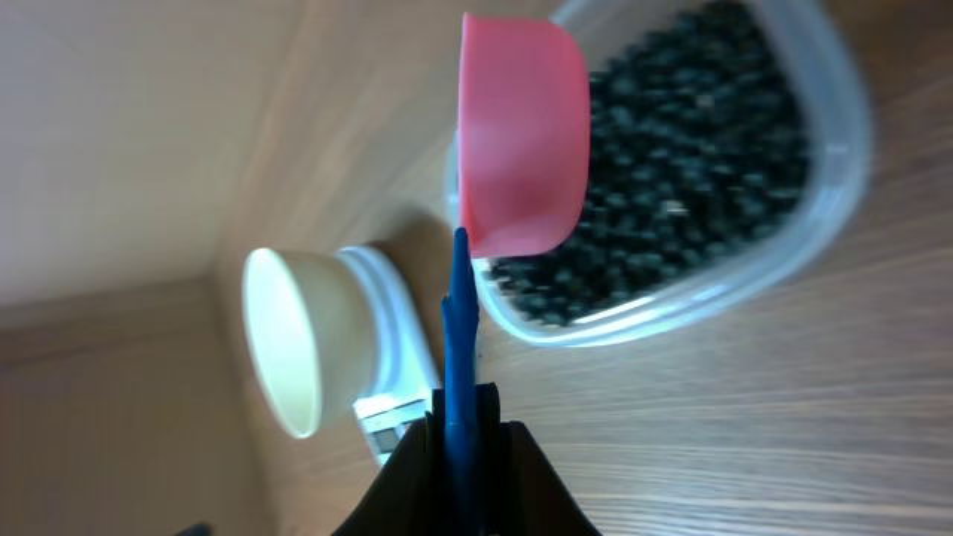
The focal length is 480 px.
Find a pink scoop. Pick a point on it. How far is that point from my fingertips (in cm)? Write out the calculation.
Where the fingertips would meet: at (470, 444), depth: about 9.5 cm
Pink scoop: at (524, 75), depth: about 12.6 cm
Ahead = object depth - fingertip depth = 12.6 - 9.5 = 3.1 cm
Right of the fingertips: about 1.4 cm
Down from the fingertips: about -8.5 cm
Straight-line distance = sqrt(ahead^2 + right^2 + down^2) = sqrt(3.1^2 + 1.4^2 + (-8.5)^2) = 9.2 cm
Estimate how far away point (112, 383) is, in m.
0.96
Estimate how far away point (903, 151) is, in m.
0.17
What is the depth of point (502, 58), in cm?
12.7
